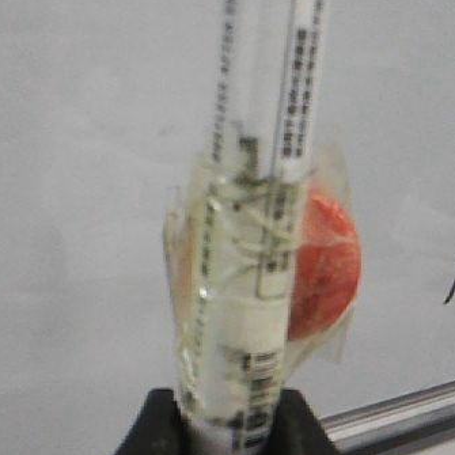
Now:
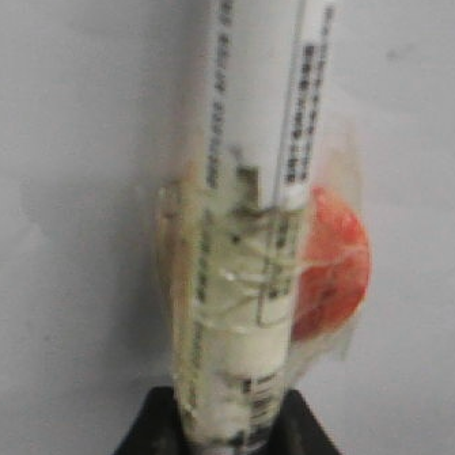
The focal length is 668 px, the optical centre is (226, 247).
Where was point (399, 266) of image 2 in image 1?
hidden
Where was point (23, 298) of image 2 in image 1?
out of view
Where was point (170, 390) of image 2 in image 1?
on the gripper
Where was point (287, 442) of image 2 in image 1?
on the gripper
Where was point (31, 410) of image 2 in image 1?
out of view
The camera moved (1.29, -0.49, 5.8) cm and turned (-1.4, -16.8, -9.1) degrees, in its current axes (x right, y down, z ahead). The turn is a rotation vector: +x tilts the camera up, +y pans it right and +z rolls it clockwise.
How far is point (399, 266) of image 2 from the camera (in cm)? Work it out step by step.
In image 1: hidden, so can't triangulate
Depth by eye: about 13.9 cm
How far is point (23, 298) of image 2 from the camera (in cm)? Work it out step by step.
In image 1: out of view, so can't triangulate
Depth by eye: about 13.4 cm
